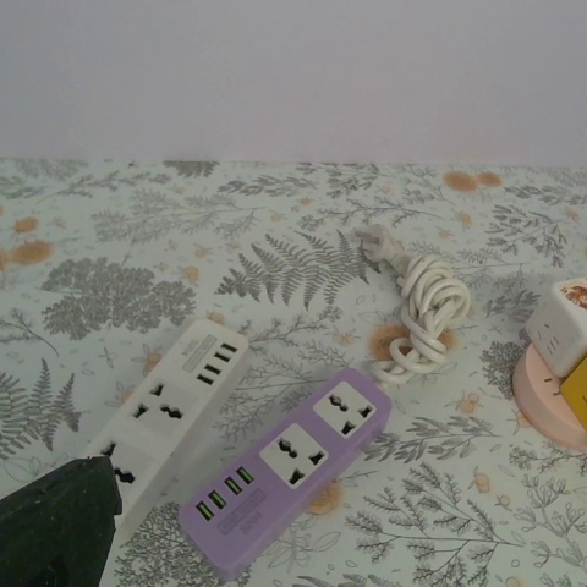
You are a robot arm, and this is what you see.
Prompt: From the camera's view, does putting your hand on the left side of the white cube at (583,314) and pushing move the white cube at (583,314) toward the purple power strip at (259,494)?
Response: no

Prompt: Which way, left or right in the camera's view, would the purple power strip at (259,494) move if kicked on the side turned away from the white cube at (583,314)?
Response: right

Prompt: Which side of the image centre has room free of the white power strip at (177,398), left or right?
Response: right

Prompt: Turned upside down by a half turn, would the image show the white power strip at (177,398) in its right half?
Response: yes

